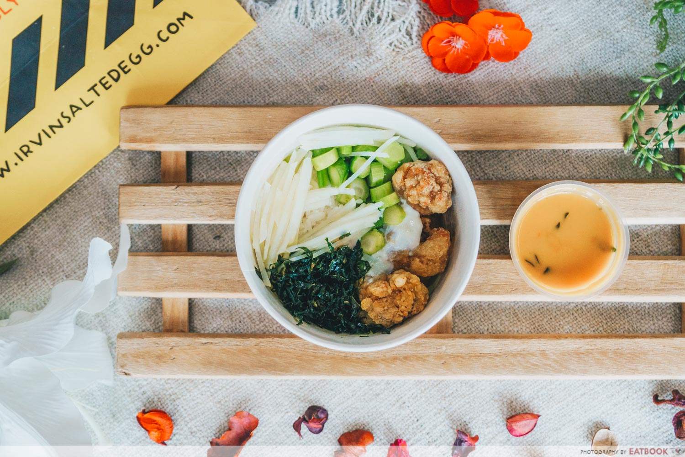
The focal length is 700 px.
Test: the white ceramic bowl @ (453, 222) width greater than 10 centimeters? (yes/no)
Yes.
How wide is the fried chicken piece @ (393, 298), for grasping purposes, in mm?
It's about 43 millimeters across.
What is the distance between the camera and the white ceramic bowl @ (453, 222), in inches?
It's roughly 18.2 inches from the lens.
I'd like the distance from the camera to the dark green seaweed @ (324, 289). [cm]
Around 45.6 centimeters.
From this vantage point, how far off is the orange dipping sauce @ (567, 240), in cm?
Its depth is about 48.0 centimeters.
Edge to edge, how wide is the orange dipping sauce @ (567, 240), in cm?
I'd put it at 7.8 centimeters.
